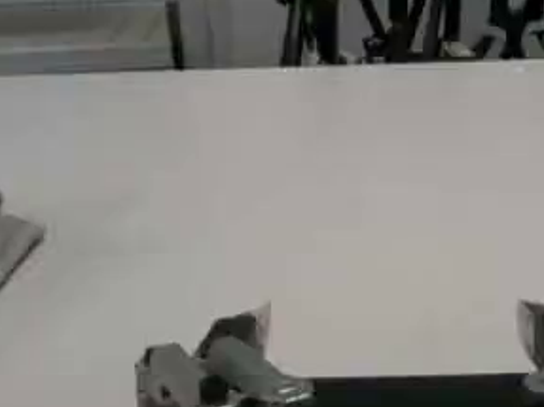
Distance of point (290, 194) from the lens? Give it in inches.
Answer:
17.2 inches
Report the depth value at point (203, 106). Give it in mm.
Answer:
608 millimetres
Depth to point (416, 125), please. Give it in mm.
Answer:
531 millimetres
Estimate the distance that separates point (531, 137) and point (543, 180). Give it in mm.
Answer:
84 millimetres
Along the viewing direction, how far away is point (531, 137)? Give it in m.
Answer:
0.492 metres
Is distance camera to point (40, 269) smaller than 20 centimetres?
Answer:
nope
